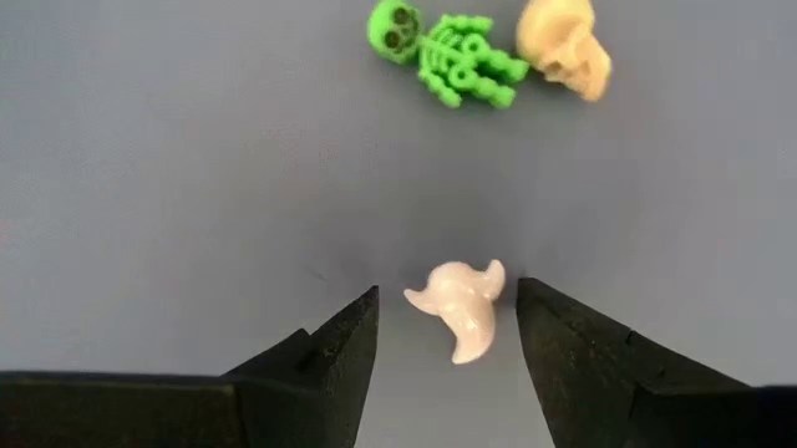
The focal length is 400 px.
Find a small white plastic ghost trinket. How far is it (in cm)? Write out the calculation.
Pixel: (460, 306)
Edge pixels: (442, 264), (494, 335)
Apparent span = sqrt((494 - 442)^2 + (335 - 264)^2) = 88 px
Real span ≈ 2.3 cm
Distance from the camera = focal length * real span / apparent span = 400 * 2.3 / 88 = 10.5 cm
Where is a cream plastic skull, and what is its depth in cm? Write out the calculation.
Pixel: (565, 46)
Edge pixels: (517, 51), (604, 51)
Apparent span = 604 - 517 = 87 px
Real span ≈ 1.7 cm
Distance from the camera = focal length * real span / apparent span = 400 * 1.7 / 87 = 7.8 cm
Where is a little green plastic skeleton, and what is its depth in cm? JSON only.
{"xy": [445, 56], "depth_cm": 8.4}
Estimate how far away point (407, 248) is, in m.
0.107
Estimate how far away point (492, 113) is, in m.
0.098
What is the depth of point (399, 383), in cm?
11.8
